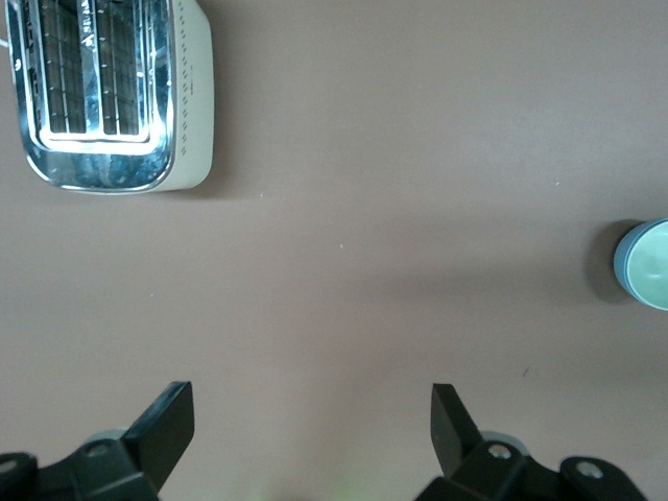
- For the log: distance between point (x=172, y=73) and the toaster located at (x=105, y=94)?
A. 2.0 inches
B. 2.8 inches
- B
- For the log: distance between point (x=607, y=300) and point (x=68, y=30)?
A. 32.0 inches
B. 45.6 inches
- A
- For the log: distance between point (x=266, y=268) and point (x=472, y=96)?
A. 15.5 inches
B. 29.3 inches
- A
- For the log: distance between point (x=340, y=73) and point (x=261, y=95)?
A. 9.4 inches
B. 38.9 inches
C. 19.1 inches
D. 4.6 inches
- D
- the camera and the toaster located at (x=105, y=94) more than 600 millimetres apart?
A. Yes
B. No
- B
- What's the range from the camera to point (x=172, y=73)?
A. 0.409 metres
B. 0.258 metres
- A
